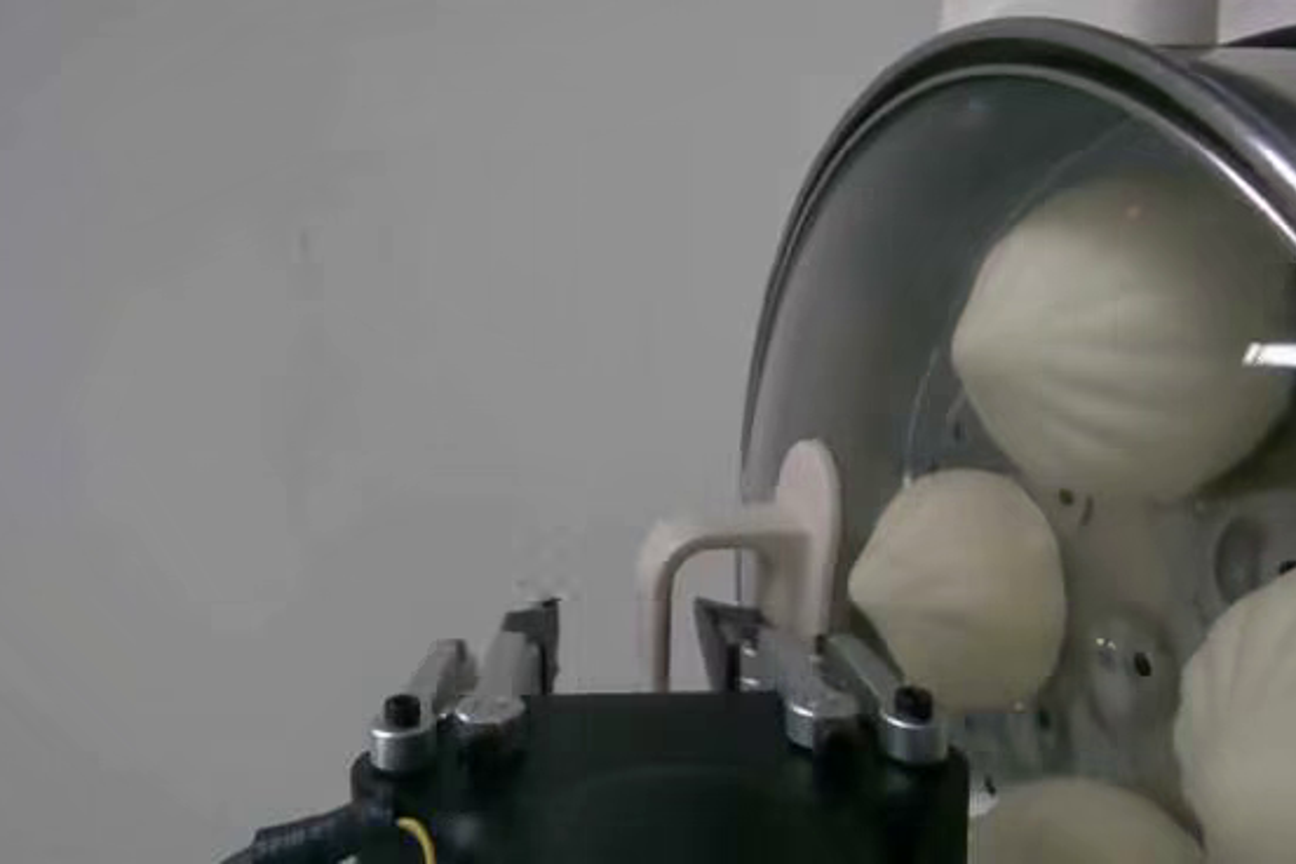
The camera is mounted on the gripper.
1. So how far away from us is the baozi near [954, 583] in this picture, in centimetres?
Around 23.2cm.
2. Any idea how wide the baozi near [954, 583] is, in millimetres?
Approximately 62mm.
